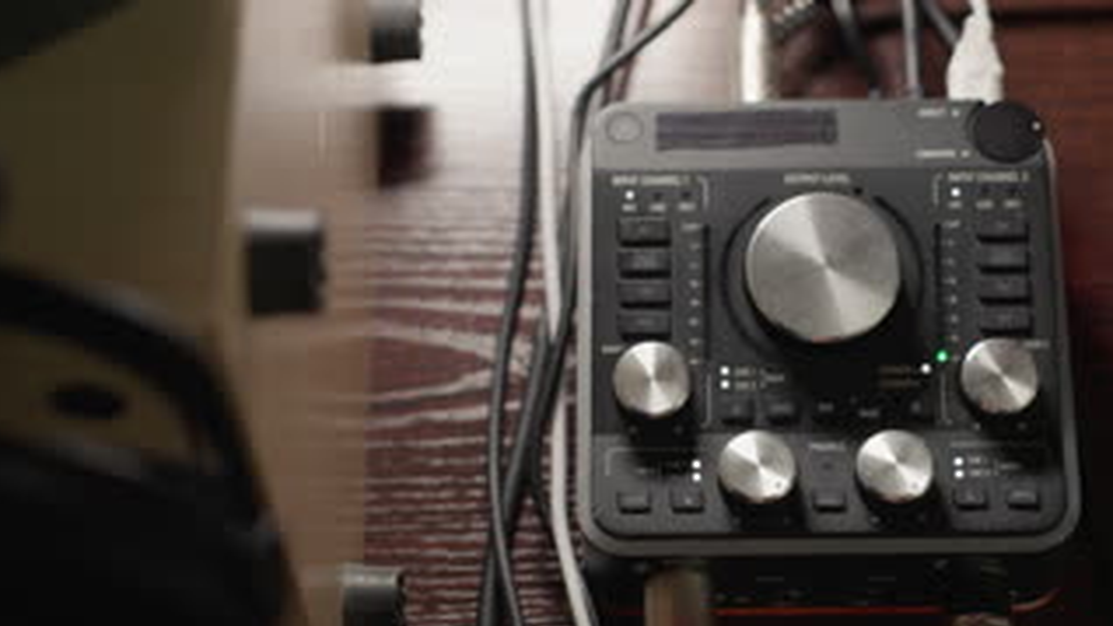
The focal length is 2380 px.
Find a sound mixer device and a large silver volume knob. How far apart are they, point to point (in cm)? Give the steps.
Sound mixer device: pixel (824, 347), depth ~ 61.8 cm
Large silver volume knob: pixel (824, 267), depth ~ 61.6 cm
Difference in the image plane ~ 2.1 cm
Depth difference = 61.8 - 61.6 = 0.2 cm
Straight-line distance = sqrt(difference in the image plane**2 + depth difference**2) = sqrt(2.1**2 + 0.2**2) = 2.1 cm
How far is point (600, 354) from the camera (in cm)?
61.9
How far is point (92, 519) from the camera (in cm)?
42.5
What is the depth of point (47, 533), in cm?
42.3
